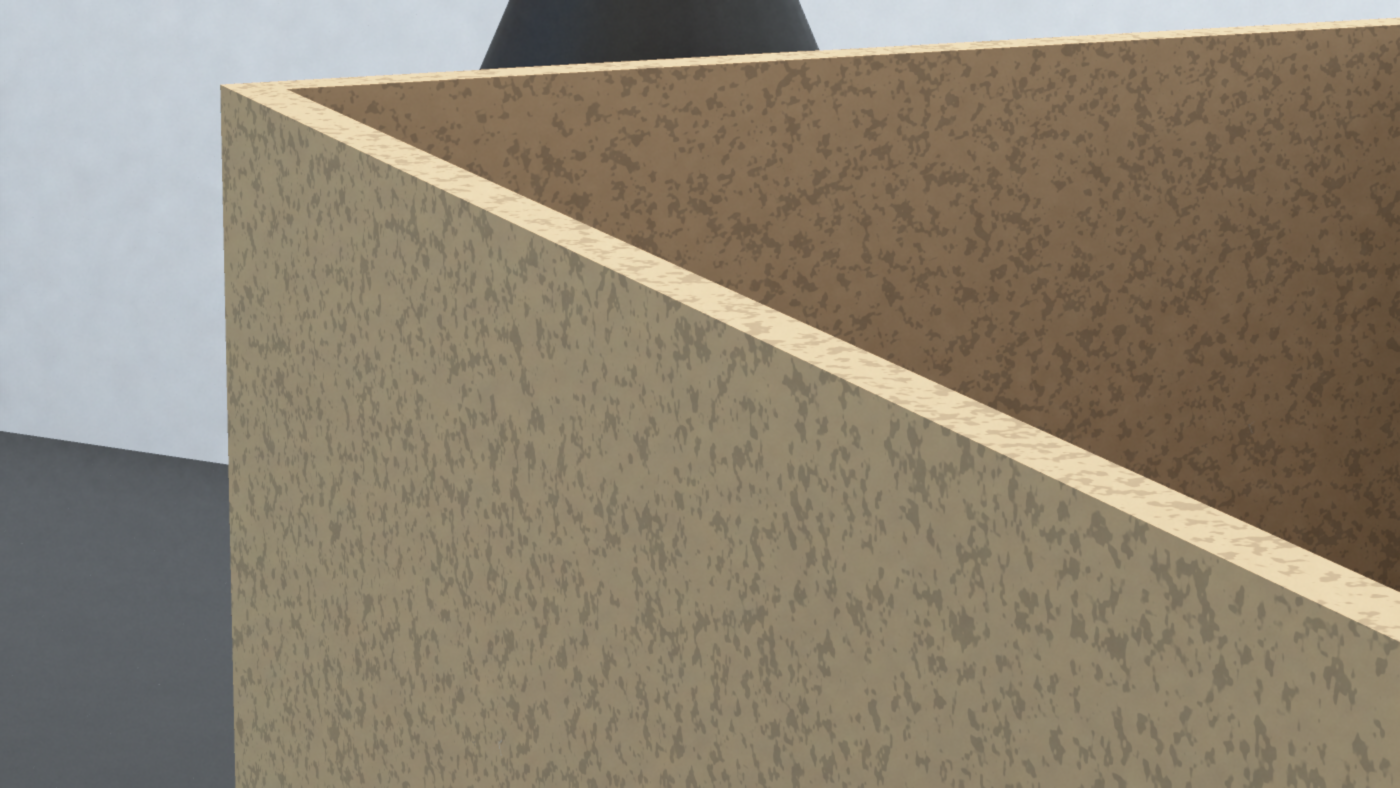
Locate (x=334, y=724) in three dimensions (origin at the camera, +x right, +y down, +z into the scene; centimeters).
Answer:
(-4.7, 4.2, 46.7)

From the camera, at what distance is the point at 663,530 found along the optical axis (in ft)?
1.20

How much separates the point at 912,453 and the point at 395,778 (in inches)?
5.93

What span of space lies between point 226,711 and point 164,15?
3.745 ft

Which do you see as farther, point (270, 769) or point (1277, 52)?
point (1277, 52)

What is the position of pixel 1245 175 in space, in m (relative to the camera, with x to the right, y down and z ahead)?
(0.082, -0.033, 0.551)

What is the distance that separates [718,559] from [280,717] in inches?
5.91

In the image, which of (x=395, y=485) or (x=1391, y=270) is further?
(x=1391, y=270)

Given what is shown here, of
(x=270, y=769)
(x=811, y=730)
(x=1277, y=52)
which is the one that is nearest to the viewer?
(x=811, y=730)

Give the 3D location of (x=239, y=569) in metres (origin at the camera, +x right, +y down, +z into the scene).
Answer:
(-0.063, 0.024, 0.500)

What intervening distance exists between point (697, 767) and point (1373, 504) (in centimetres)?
23.8

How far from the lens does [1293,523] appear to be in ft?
1.86

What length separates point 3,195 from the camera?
14.934 feet

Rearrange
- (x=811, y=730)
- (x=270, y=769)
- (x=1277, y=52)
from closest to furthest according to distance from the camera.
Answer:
(x=811, y=730) < (x=270, y=769) < (x=1277, y=52)

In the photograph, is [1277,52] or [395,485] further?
[1277,52]

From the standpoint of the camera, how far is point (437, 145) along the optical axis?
49.5 centimetres

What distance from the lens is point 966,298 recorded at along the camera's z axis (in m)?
0.54

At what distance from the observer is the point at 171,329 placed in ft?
14.68

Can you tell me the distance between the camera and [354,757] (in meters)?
0.46

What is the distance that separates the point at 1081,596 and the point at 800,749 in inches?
2.25

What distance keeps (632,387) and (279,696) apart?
0.14m

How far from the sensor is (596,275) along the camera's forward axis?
0.37 m

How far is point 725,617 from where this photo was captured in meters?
0.35
